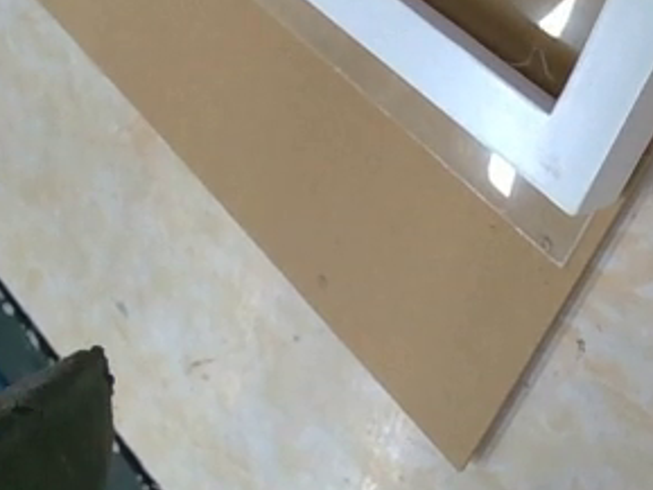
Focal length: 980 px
Distance from camera to the point at (x=84, y=256): does it exceed 29 in? Write 1 for yes and 0 for no.
=> 0
Estimate depth: the point at (x=132, y=71). In inches, please. Number only.
=> 17.9
How far is the point at (x=534, y=30) from where the picture was taken? In inches, please. Number only.
=> 11.0
From the viewpoint of this shot, is the point at (x=129, y=208) under 32 in away? Write 1 for yes and 0 for no.
=> 1
Need depth of the point at (x=459, y=80) from the camera. In inches, please. Number only.
=> 10.7
Guess how far the point at (x=55, y=436) is from the lens. In inches, please. Number only.
=> 5.0
What's the z-distance of the point at (x=638, y=375) from the camera? In inches, please. Number only.
=> 11.1
